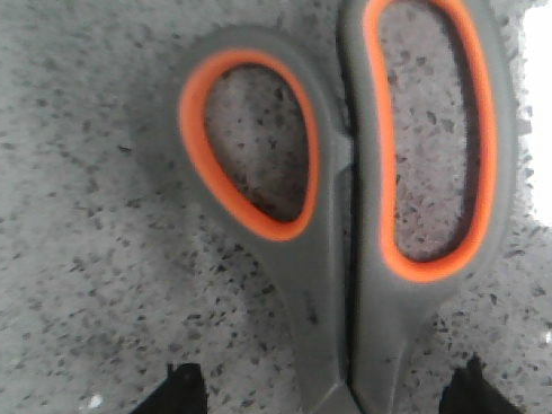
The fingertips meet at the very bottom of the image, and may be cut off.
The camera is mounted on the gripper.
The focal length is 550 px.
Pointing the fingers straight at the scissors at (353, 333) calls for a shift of 0.7 cm right and 0.7 cm up.
